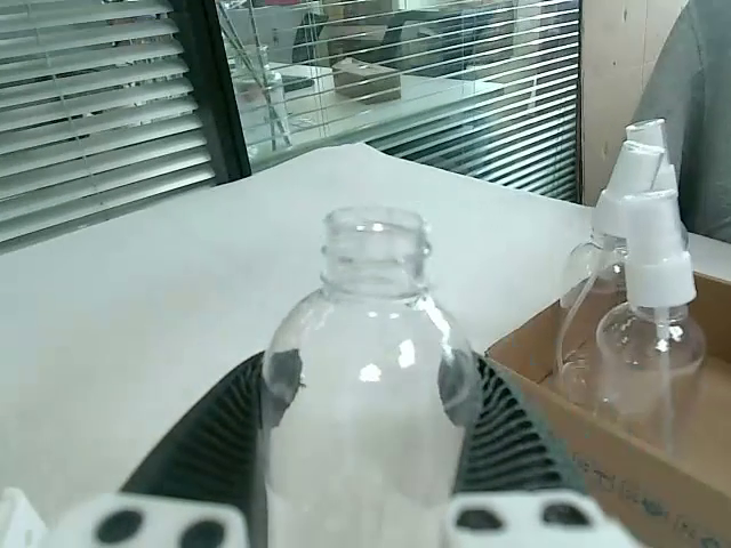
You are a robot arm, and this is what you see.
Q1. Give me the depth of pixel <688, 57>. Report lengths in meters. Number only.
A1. 0.466

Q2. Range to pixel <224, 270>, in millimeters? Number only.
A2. 537

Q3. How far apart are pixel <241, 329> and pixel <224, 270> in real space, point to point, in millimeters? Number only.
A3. 114

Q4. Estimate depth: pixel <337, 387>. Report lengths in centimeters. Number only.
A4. 10.2

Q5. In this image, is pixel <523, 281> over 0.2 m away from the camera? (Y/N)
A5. Y

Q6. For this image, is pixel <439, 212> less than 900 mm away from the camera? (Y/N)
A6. Y

